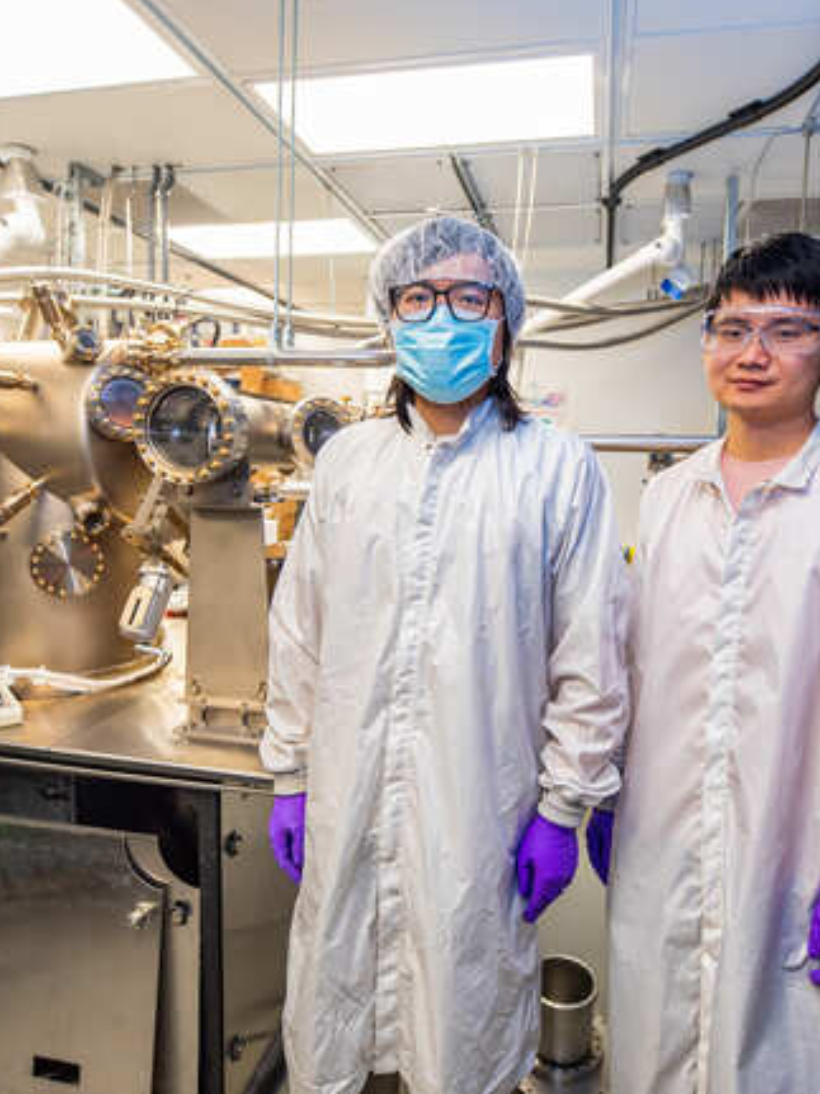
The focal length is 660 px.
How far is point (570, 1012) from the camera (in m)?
1.45
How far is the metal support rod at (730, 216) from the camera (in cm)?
263.0
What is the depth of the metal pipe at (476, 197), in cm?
278.5
